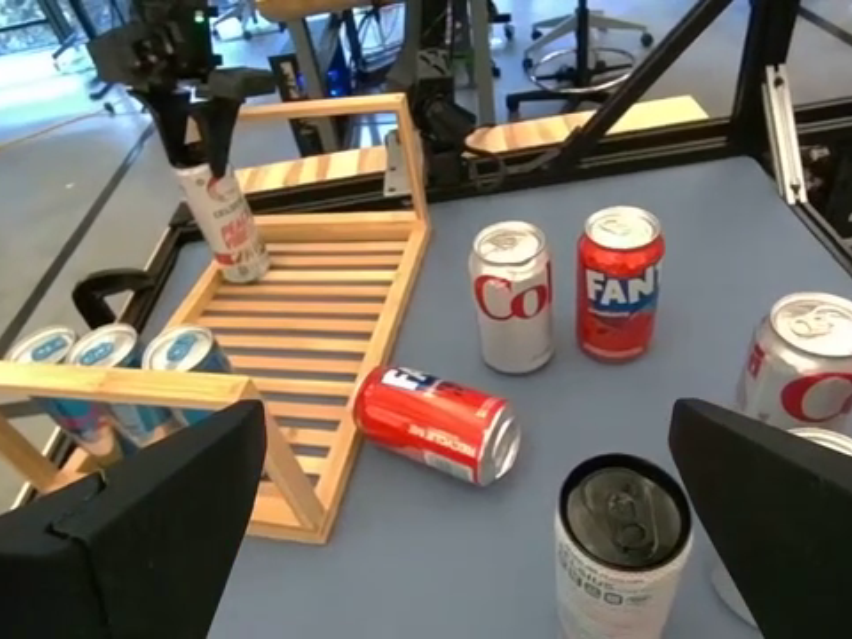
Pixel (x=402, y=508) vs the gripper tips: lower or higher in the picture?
lower
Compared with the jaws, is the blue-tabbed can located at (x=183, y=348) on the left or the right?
left
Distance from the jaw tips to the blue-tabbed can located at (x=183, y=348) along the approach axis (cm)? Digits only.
24.8
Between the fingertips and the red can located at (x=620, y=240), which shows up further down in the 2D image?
the fingertips
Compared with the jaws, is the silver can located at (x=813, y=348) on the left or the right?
right
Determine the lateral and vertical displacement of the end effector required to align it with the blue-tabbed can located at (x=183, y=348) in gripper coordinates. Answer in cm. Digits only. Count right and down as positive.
(-16.2, 8.6)
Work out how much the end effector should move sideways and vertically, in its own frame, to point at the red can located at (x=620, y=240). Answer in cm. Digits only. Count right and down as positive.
(13.9, 3.0)
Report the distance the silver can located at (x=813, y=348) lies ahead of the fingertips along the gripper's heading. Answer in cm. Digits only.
21.0
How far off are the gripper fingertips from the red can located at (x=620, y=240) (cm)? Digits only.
35.1
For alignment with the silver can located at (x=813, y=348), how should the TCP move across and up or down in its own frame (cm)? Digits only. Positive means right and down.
(22.1, 7.0)
